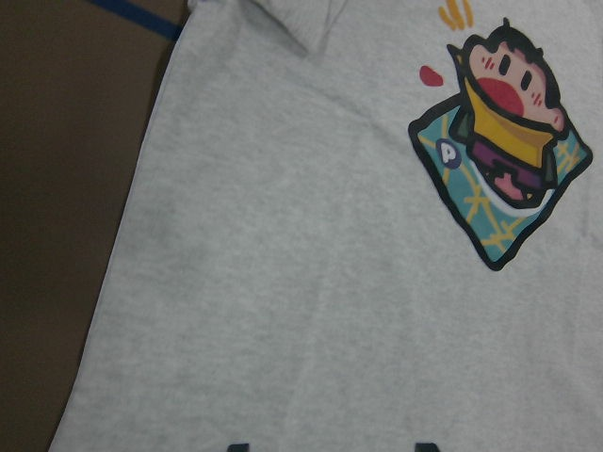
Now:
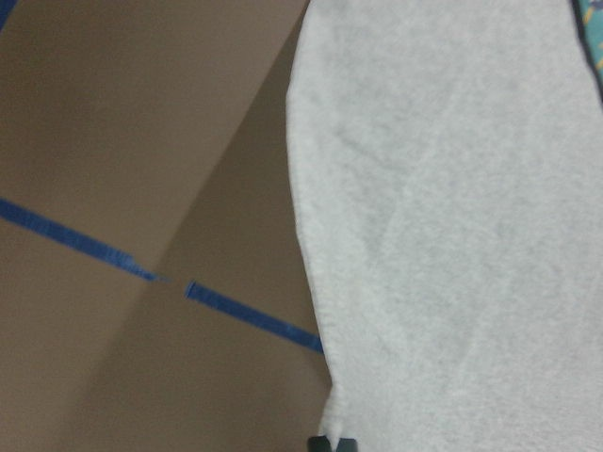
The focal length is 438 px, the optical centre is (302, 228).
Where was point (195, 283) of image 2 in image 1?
out of view
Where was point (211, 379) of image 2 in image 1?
out of view
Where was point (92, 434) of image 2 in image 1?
out of view
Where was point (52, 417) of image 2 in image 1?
out of view
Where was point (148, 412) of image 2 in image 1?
out of view
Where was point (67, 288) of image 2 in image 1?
out of view
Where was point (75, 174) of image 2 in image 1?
out of view
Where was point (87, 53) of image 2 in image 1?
out of view
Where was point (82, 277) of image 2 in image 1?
out of view
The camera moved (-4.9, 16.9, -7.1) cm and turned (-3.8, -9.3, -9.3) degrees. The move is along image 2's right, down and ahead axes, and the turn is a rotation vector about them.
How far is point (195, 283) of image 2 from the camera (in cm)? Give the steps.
Same point in image 1: out of view, so can't triangulate
Depth ≈ 28.3 cm
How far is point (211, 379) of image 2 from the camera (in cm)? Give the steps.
Same point in image 1: out of view, so can't triangulate
Depth ≈ 29.0 cm
